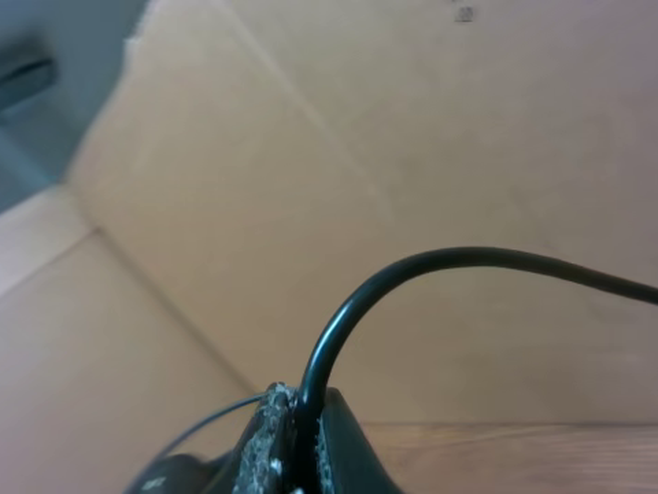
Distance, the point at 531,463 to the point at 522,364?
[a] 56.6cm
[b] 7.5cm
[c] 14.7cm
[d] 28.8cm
[c] 14.7cm
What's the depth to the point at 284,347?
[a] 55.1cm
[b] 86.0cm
[b] 86.0cm
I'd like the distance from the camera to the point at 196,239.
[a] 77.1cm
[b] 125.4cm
[a] 77.1cm
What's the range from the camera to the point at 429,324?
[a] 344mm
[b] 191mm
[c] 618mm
[c] 618mm
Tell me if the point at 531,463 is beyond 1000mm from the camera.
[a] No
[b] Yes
[a] No
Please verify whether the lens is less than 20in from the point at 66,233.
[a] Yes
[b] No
[b] No
